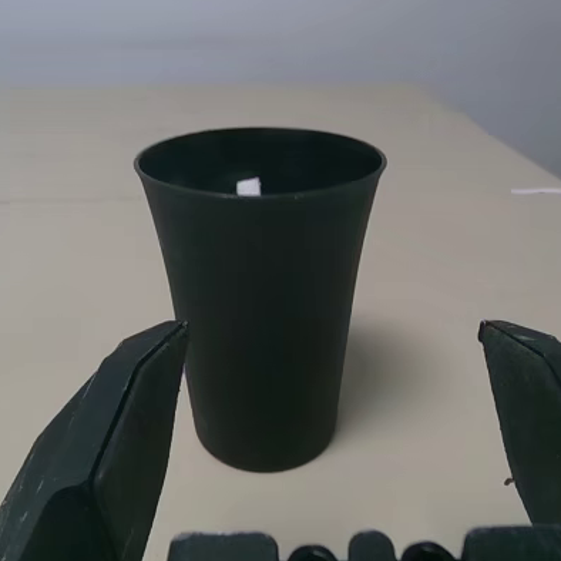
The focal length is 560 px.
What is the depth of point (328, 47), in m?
1.076
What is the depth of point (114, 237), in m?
0.419
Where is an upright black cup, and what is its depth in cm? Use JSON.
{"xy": [258, 296], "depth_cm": 17.7}
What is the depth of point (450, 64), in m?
1.147
